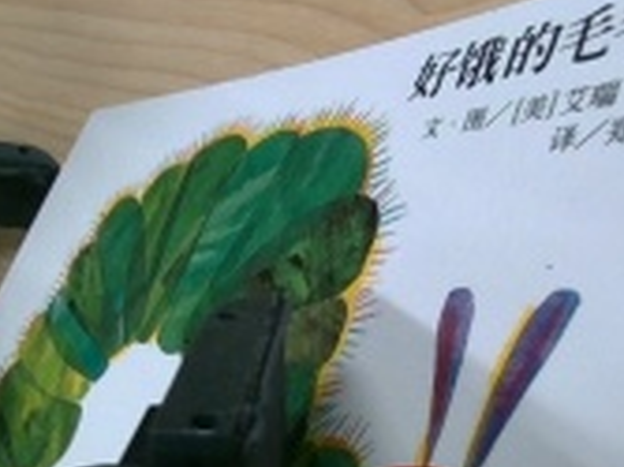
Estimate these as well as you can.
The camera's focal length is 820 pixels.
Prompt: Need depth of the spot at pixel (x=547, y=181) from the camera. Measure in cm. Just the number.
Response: 8.8

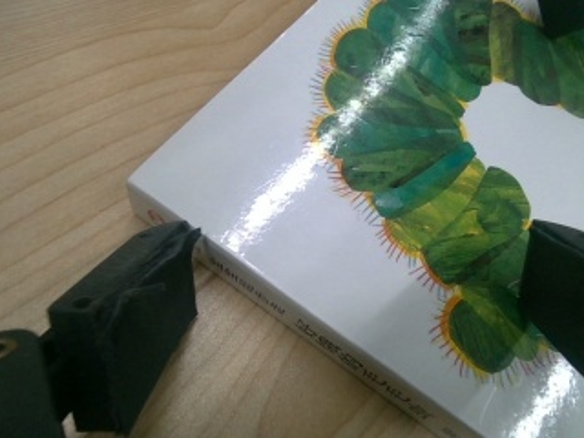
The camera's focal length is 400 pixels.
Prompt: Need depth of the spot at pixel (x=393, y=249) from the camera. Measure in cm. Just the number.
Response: 9.2

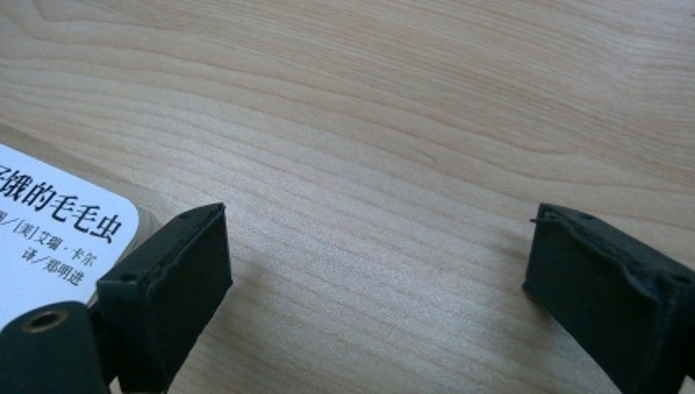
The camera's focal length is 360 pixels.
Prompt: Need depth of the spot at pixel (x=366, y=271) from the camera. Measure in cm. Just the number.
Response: 10.2

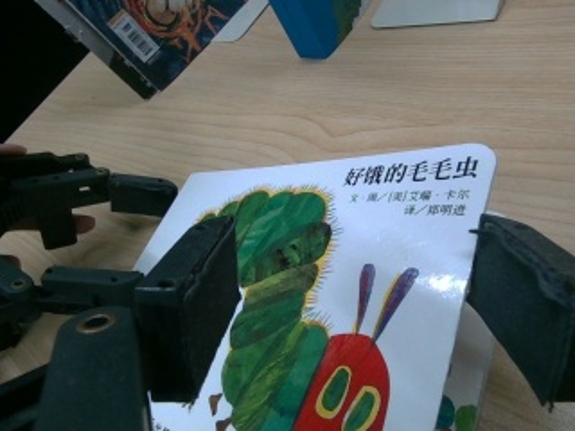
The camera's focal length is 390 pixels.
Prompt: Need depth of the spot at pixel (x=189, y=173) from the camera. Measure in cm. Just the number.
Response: 27.4

